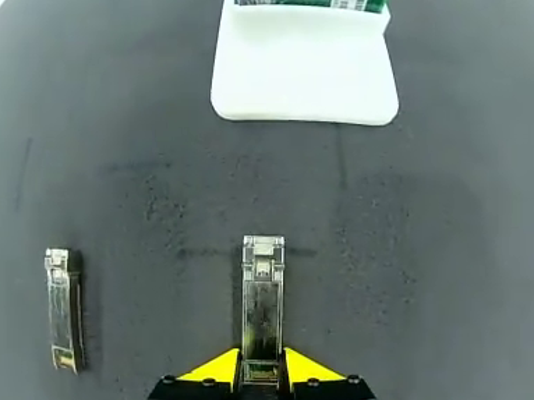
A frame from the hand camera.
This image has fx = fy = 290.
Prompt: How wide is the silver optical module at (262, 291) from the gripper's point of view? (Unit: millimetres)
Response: 15

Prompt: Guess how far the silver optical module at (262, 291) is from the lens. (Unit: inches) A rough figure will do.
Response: 4

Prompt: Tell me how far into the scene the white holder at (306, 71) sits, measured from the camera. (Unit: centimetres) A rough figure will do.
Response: 11

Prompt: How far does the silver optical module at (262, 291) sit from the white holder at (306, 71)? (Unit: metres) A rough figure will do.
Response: 0.09

